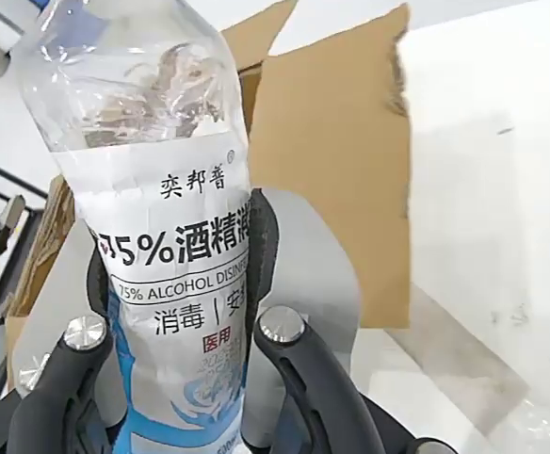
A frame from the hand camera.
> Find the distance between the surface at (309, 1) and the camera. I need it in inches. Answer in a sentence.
It's roughly 71.5 inches from the lens.
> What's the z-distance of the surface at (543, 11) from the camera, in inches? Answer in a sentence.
That's 17.6 inches.
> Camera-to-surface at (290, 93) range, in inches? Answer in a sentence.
It's 14.1 inches away.
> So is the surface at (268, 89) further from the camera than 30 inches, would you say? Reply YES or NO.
NO
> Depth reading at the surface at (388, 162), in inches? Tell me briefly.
Depth: 11.2 inches.
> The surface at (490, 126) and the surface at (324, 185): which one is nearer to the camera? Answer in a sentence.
The surface at (324, 185) is the nearer one.
